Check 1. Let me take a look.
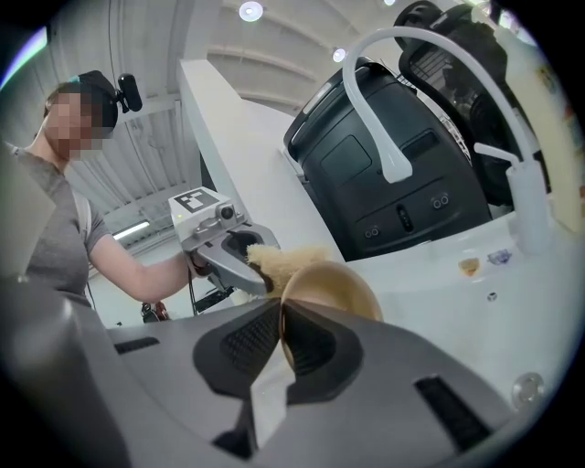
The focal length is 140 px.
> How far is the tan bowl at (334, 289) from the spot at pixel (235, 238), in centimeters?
13.8
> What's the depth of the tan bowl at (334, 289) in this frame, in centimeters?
13.9
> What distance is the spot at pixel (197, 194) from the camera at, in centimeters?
19.0
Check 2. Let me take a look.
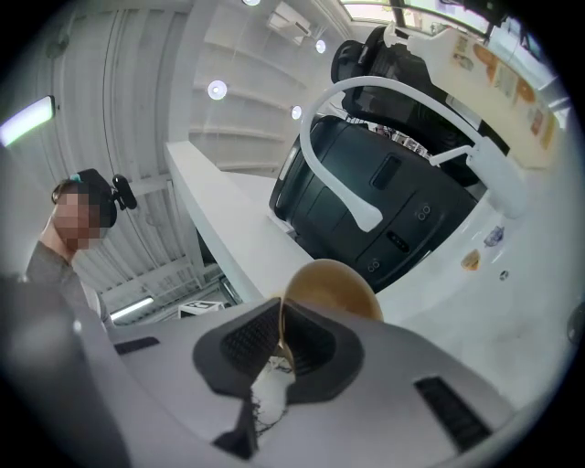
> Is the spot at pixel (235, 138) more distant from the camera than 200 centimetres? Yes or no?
Yes.
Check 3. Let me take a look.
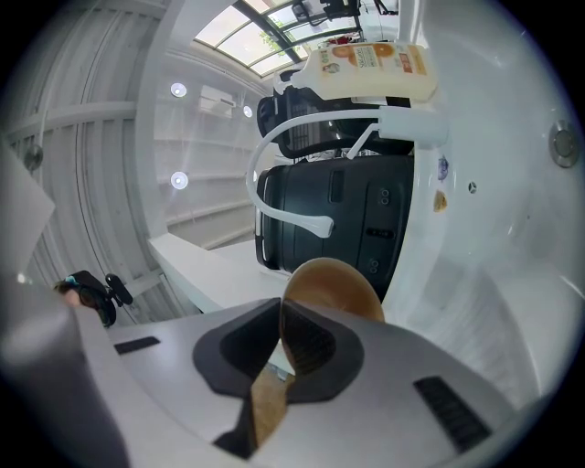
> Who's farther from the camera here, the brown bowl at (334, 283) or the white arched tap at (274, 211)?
white arched tap
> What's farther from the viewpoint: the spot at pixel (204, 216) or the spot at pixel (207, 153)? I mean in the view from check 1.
spot at pixel (207, 153)
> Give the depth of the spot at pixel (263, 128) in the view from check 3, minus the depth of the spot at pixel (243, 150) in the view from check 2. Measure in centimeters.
-336.0
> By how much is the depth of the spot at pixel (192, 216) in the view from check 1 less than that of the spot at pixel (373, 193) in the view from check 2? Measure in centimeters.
22.4
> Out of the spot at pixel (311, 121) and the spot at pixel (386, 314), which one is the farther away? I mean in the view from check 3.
spot at pixel (386, 314)
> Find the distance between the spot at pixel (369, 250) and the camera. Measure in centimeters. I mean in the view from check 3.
42.4
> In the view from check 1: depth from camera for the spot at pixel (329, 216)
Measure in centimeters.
54.4
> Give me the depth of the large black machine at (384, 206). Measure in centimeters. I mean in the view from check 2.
36.8
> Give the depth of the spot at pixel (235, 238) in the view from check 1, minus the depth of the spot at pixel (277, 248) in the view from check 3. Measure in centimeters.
-44.7
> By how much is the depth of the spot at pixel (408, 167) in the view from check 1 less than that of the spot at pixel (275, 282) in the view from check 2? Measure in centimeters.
29.2
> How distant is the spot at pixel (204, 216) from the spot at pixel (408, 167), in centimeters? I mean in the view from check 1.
24.2
